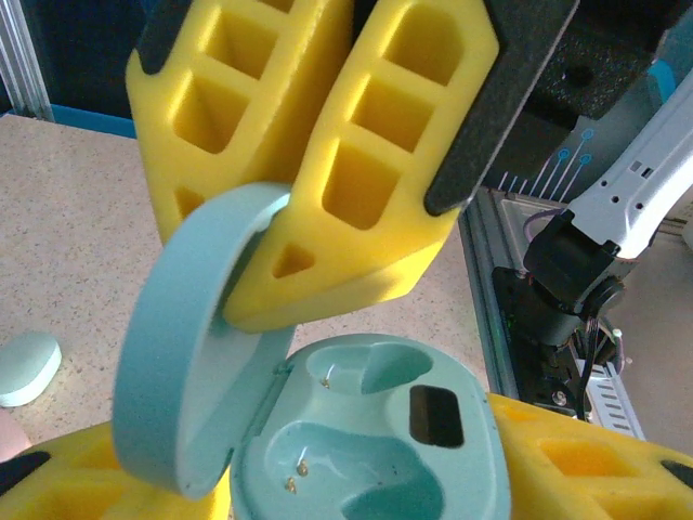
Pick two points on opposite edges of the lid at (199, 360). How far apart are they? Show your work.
Real size ≈ 4.2 cm
Endpoints: (153, 482), (267, 183)
Apparent size = sqrt((267 - 153)^2 + (482 - 183)^2) = 320 px
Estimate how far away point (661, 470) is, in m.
0.059
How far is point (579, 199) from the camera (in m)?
0.373
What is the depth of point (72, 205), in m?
0.508
